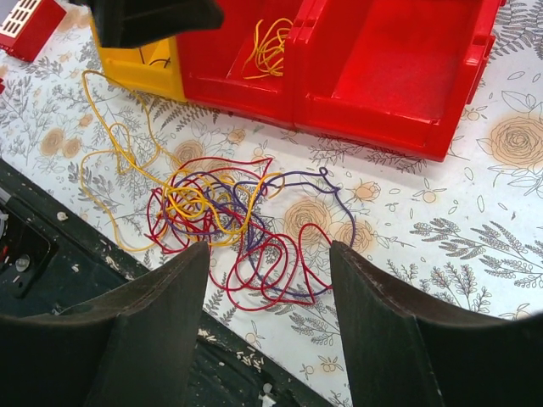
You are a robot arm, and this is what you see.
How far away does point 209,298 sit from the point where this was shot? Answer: Around 28.8cm.
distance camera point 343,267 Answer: Around 12.5cm.
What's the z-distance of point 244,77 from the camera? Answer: Around 34.9cm.
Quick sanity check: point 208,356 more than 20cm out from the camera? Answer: Yes.
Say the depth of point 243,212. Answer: Around 30.3cm.
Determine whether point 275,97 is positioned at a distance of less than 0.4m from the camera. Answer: Yes.
